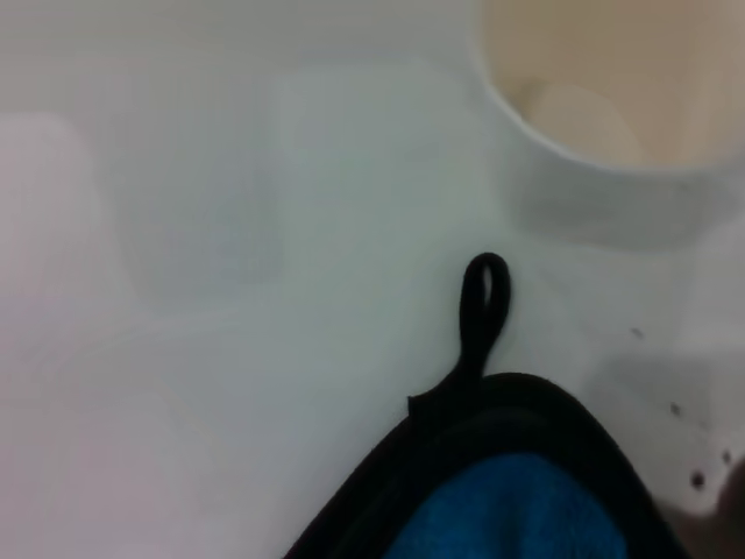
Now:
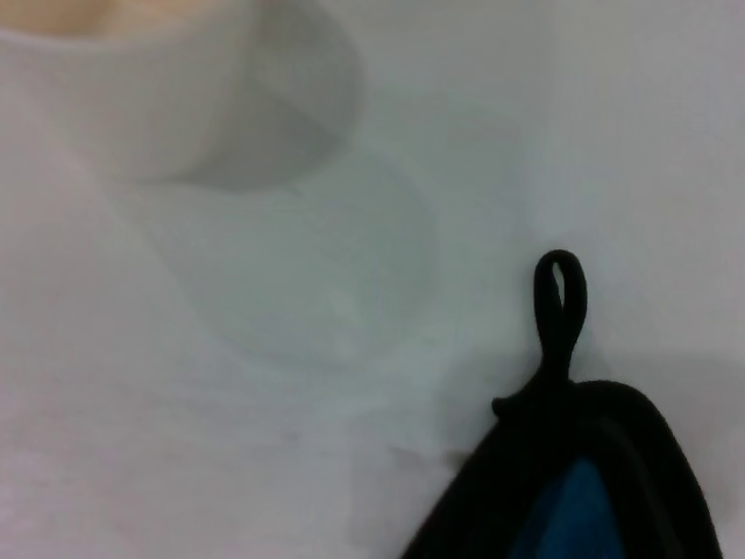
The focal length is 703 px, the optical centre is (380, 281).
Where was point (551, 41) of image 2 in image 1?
out of view
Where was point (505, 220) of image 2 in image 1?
out of view
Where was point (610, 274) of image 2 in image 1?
out of view
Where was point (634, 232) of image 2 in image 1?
out of view
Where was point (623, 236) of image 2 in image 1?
out of view
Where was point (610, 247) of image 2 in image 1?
out of view
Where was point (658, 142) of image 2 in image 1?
out of view
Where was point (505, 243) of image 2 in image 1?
out of view
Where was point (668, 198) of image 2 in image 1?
out of view
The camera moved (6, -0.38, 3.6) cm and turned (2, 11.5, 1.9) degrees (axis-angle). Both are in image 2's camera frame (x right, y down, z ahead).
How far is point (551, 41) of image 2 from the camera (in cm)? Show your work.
Same point in image 1: out of view, so can't triangulate
Depth ~ 23.6 cm
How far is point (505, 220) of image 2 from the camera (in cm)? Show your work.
Same point in image 1: out of view, so can't triangulate
Depth ~ 21.7 cm
